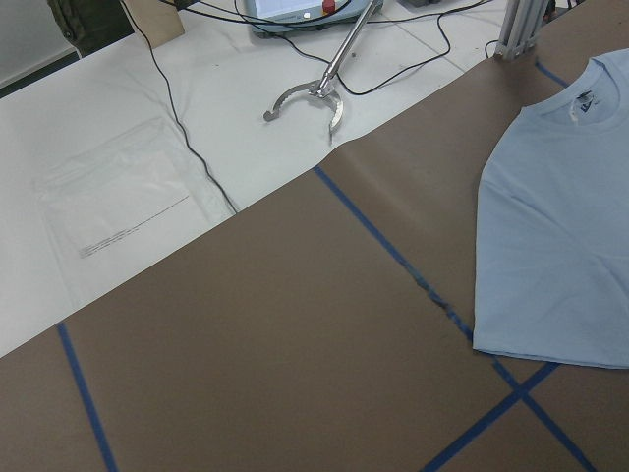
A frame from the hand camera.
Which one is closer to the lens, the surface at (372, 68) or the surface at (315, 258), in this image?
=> For the surface at (372, 68) versus the surface at (315, 258), closer to the camera is the surface at (315, 258).
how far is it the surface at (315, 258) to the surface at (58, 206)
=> The actual distance between the surface at (315, 258) and the surface at (58, 206) is close to 18.4 in.
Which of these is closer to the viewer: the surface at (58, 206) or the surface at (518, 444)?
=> Out of the surface at (58, 206) and the surface at (518, 444), closest to the camera is the surface at (518, 444).
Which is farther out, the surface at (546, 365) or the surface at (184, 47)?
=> For the surface at (546, 365) versus the surface at (184, 47), the deeper object is the surface at (184, 47).
